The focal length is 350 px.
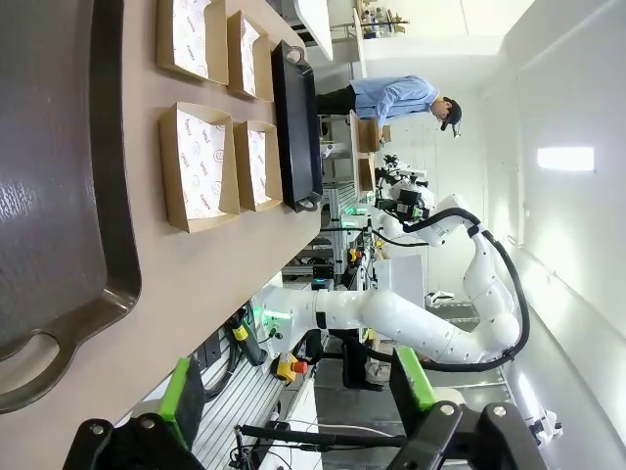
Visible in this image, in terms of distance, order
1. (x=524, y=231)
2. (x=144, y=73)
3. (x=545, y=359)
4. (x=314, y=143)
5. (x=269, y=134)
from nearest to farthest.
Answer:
(x=144, y=73) → (x=269, y=134) → (x=314, y=143) → (x=545, y=359) → (x=524, y=231)

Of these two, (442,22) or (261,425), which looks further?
(442,22)

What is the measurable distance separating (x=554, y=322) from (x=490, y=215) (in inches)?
80.86

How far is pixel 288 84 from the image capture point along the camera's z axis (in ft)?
2.514

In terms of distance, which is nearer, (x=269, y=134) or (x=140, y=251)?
(x=140, y=251)

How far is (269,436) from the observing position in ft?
2.103

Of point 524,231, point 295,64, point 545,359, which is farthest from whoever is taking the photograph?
point 524,231

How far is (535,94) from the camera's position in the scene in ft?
9.948

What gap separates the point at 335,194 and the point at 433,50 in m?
2.838

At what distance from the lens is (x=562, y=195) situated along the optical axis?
2.640 metres

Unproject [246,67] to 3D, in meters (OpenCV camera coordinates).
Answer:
(-0.108, -0.316, 0.583)

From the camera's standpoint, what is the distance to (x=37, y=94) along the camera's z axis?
201mm

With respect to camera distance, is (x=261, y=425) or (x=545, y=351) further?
(x=545, y=351)

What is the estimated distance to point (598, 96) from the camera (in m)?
1.855

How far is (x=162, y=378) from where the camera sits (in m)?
0.354

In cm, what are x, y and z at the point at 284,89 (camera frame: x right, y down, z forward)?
(-4.8, -32.7, 71.4)

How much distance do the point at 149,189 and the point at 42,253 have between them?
0.510 feet

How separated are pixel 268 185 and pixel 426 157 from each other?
168.67 inches

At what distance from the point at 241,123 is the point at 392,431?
4068mm

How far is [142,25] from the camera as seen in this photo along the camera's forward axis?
32.3 cm

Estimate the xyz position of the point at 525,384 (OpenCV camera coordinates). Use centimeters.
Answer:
(241.4, 156.5, 316.7)

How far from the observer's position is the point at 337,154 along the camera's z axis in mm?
2702

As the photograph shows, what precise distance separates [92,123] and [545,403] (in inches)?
148.77
